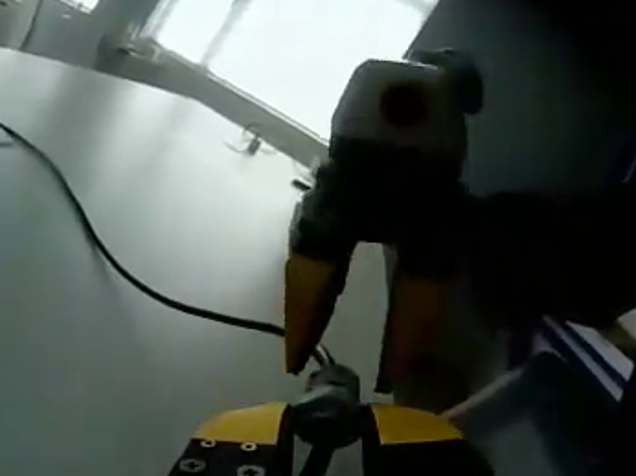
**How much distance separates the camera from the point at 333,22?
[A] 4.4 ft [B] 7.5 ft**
B

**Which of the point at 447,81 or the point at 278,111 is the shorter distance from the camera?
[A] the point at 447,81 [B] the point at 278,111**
A

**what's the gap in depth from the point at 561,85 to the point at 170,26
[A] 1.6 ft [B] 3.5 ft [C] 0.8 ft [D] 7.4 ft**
A

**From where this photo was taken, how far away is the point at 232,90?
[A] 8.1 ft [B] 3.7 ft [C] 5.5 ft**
A

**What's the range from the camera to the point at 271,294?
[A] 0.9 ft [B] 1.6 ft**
B

